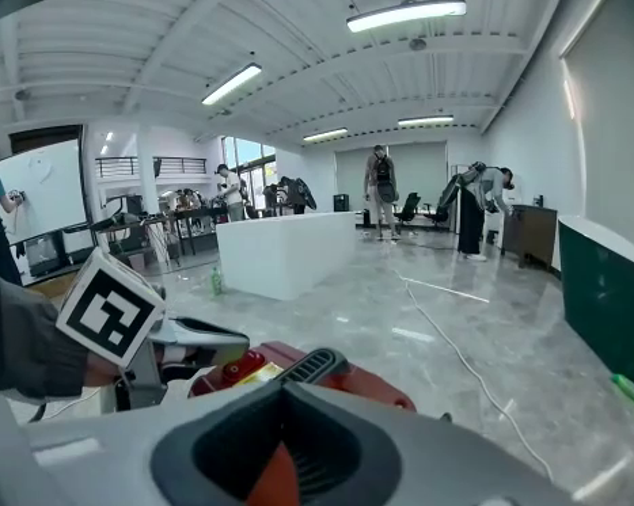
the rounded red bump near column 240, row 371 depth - 219 millimeters.
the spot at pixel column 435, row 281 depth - 1717 millimeters.
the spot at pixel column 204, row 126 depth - 3653 millimeters.
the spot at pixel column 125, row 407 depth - 112 millimeters.
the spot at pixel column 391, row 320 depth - 1111 millimeters.
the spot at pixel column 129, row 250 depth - 2745 millimeters.
